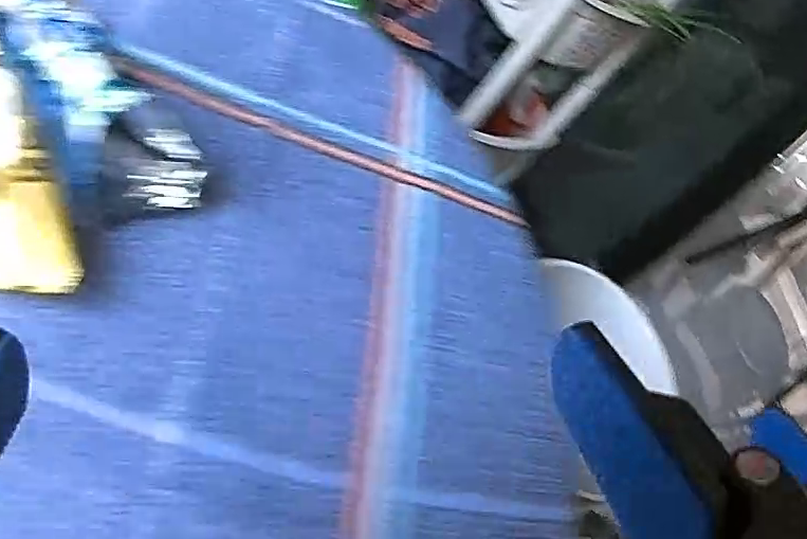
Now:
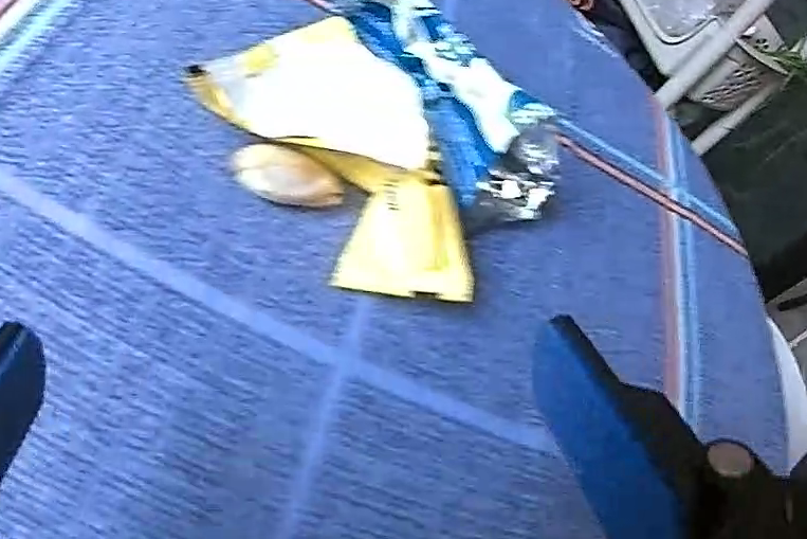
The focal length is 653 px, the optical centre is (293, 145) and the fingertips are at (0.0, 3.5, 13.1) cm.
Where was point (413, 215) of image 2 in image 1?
[22, 212]
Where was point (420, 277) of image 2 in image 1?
[24, 272]
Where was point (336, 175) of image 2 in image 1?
out of view
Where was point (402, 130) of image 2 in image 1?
out of view
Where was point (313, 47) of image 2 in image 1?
out of view
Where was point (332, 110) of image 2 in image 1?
out of view
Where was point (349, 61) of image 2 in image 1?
out of view
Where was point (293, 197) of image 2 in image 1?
out of view
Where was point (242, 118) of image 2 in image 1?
out of view
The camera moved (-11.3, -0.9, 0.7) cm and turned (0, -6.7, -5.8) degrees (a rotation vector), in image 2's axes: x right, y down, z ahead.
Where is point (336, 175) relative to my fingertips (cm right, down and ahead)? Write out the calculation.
In image 1: out of view, so can't triangulate
Depth ≈ 22.6 cm
Right of the camera = (x − centre x) × depth ÷ focal length = (336 − 293) × 22.6 ÷ 653 = 1.5 cm
Down from the camera = (y − centre y) × depth ÷ focal length = (175 − 145) × 22.6 ÷ 653 = 1.0 cm
Offset = (right, down, depth) − fingertips = (1.5, 1.0, 22.6) − (0.0, 3.5, 13.1) = (1.5, -2.5, 9.5) cm
Between the fingers? no
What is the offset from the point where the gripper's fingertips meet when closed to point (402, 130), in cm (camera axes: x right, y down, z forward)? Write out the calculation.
In image 1: out of view, so can't triangulate
Depth ≈ 21.1 cm
Right of the camera = (x − centre x) × depth ÷ focal length = (402 − 293) × 21.1 ÷ 653 = 3.5 cm
Down from the camera = (y − centre y) × depth ÷ focal length = (130 − 145) × 21.1 ÷ 653 = -0.5 cm
Offset = (right, down, depth) − fingertips = (3.5, -0.5, 21.1) − (0.0, 3.5, 13.1) = (3.5, -4.0, 8.0) cm
Between the fingers? no
